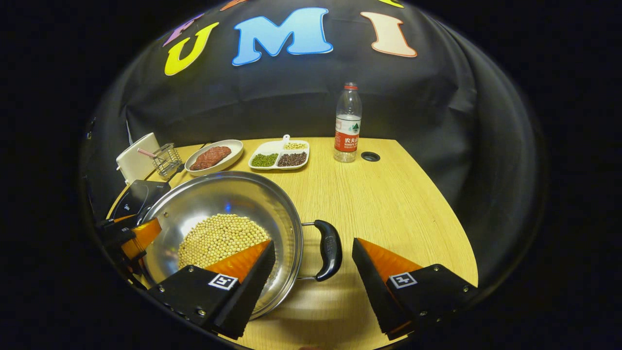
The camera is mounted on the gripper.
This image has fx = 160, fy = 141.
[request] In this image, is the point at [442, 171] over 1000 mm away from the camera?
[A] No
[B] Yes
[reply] A
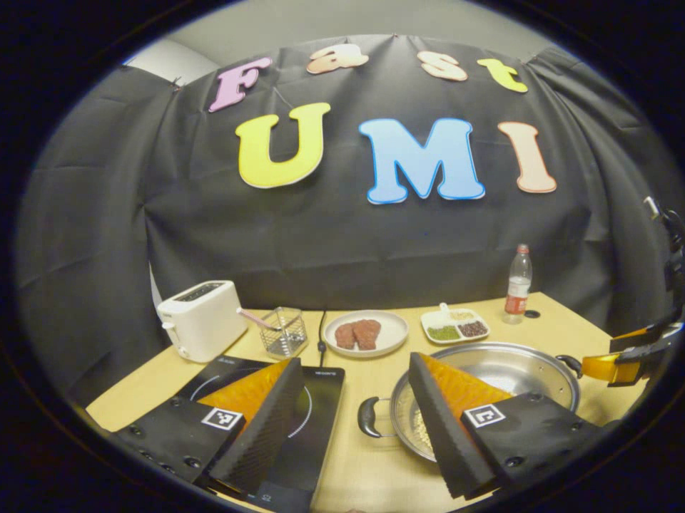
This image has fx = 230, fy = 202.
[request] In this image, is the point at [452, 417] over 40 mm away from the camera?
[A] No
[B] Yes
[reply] B
